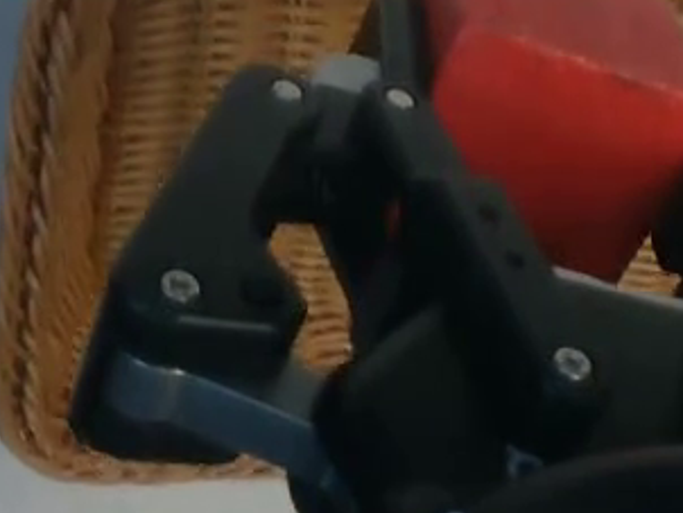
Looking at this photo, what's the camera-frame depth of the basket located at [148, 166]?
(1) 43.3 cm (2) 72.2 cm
1
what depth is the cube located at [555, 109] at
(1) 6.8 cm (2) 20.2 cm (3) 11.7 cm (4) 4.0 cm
2
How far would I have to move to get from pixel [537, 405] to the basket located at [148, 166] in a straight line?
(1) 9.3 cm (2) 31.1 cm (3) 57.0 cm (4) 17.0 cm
2
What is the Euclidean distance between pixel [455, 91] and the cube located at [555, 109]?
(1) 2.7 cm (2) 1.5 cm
2
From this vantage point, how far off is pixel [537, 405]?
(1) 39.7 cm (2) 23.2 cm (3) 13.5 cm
3
